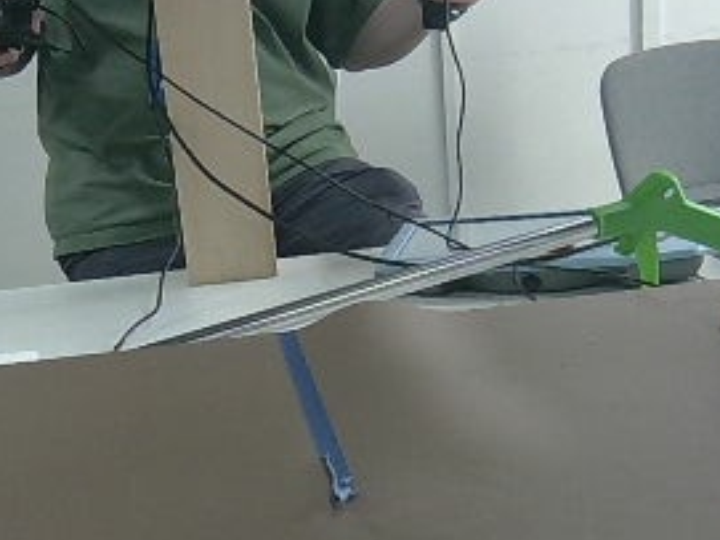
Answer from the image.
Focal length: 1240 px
Which is farther away in this picture, point (495, 355) or point (290, 38)?
=> Point (290, 38)
Figure out whether point (136, 496) or point (6, 3) is nearer the camera.
=> Point (136, 496)
Which sits closer to the camera, point (588, 421) or point (434, 355), in this frame?
=> Point (588, 421)
From this vantage point, how far off is point (35, 328)?
=> 1.146 meters
In three-dimensional space, how far apart are point (136, 496) and point (495, 355)?
=> 0.215 meters
